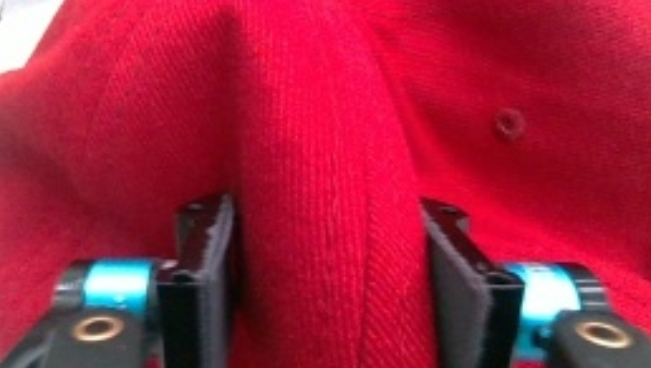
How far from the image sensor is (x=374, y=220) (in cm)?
8.9

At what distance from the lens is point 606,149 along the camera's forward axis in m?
0.119

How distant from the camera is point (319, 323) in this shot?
8.5 centimetres

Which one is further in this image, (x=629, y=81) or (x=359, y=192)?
(x=629, y=81)

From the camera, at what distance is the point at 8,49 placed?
0.254 metres

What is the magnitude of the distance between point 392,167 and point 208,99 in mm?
33

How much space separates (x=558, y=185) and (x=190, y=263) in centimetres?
8.5

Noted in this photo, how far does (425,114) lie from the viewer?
145 millimetres

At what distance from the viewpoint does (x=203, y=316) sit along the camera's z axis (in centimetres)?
7.4

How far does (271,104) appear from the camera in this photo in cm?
8.8

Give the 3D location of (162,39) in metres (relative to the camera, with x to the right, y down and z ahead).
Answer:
(-0.027, -0.024, 0.090)

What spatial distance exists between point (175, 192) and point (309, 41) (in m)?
0.040

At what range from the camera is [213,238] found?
86 mm

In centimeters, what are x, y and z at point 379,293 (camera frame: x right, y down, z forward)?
(0.8, 1.7, 8.6)

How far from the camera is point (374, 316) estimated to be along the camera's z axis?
0.280 ft

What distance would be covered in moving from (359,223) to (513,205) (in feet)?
0.186

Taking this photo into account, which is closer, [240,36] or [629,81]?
[240,36]

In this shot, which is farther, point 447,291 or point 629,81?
point 629,81

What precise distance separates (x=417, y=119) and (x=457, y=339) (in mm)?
73

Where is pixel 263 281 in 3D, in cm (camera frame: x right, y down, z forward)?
(-1.0, 1.6, 9.0)
